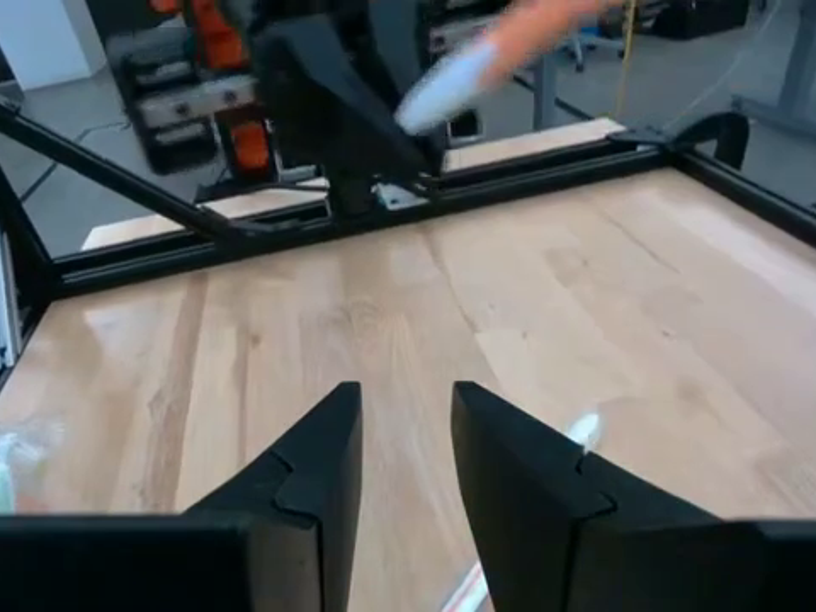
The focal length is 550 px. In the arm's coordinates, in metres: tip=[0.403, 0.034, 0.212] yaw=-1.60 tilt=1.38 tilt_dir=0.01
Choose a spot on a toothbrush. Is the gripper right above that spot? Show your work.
Toothbrush: at (488, 53)
Going straight down, the gripper lands: below the picture
Offset right in the picture ~ 0.038 m
Offset up in the picture ~ 0.085 m
Picture right, in the arm's axes = (cos(yaw), sin(yaw)) = (cos(-1.60), sin(-1.60)) = (-0.029, -1.000)
Picture up, in the arm's axes = (-sin(yaw), cos(yaw)) = (1.000, -0.029)
Move = offset right * picture right + offset up * picture up = 0.038 * (-0.029, -1.000) + 0.085 * (1.000, -0.029) = (0.084, -0.040) m
New position = tip + move = (0.403, 0.034) + (0.084, -0.040) = (0.487, -0.006) m
Distance to move = sqrt(0.084**2 + (-0.040)**2) = 0.093 m
Lined up (within 0.02 m)? 0.093 >= 0.02, so no
